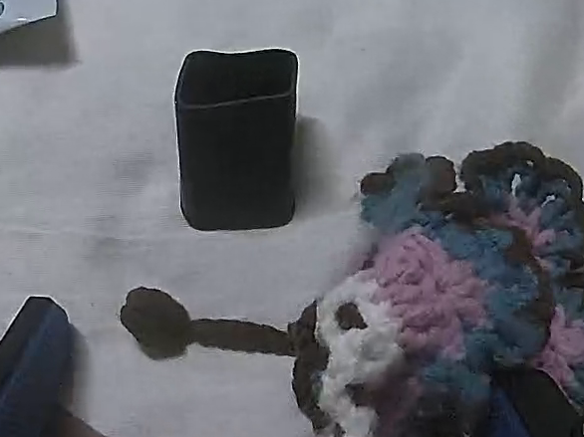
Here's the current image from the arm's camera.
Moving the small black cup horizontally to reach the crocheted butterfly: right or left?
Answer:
right
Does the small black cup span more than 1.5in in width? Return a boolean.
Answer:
False
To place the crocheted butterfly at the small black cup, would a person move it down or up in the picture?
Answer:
up
